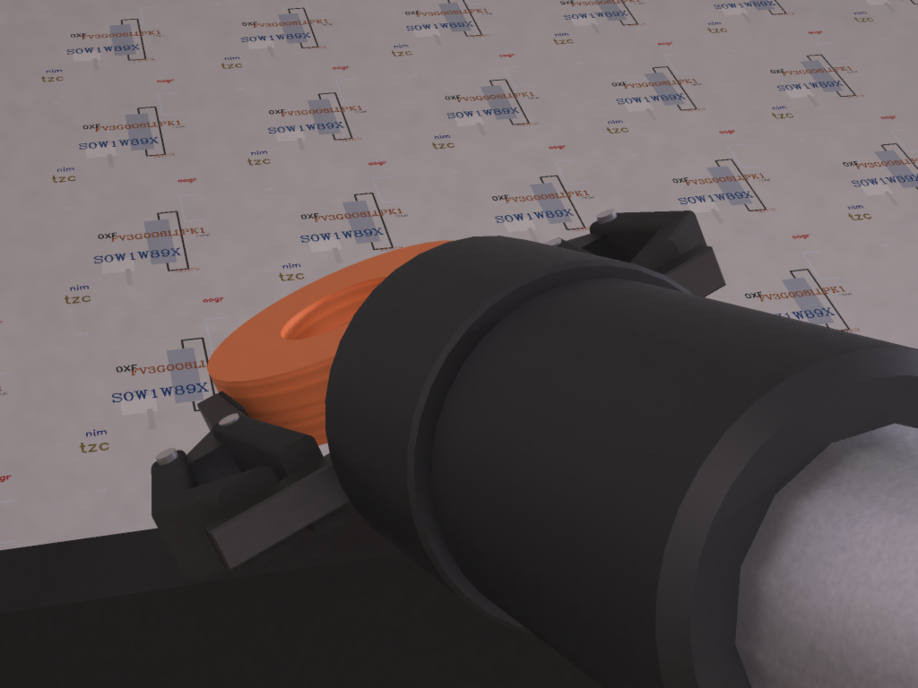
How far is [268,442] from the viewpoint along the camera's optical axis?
0.30 m

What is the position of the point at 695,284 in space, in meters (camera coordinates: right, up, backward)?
(0.049, 0.012, -0.321)

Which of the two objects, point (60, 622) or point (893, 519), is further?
point (60, 622)

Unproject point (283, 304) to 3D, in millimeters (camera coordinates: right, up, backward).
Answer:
(-45, 10, -399)

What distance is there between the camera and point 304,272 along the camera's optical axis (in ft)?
6.73

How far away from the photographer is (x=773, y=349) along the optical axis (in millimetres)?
196

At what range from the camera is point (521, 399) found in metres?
0.23

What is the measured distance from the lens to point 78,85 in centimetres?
237.3

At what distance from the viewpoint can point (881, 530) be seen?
16.7cm

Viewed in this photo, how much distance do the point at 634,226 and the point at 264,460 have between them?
0.10m

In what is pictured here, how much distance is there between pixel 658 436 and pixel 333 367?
0.11 metres

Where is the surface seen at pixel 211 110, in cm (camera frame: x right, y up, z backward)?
(-37.7, 35.5, -234.2)

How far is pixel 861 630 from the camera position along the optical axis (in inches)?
6.42

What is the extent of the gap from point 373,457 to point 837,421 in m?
0.10

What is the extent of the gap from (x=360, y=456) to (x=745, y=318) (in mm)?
87

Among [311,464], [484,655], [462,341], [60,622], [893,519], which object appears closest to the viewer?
[893,519]

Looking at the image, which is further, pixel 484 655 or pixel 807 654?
pixel 484 655

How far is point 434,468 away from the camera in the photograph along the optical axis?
249mm

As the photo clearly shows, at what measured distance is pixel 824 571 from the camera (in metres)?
0.17

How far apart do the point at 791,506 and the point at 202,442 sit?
0.582ft

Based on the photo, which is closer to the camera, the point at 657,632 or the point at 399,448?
the point at 657,632

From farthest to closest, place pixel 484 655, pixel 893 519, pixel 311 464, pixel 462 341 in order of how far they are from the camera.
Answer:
pixel 484 655, pixel 311 464, pixel 462 341, pixel 893 519

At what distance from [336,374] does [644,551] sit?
4.43 inches
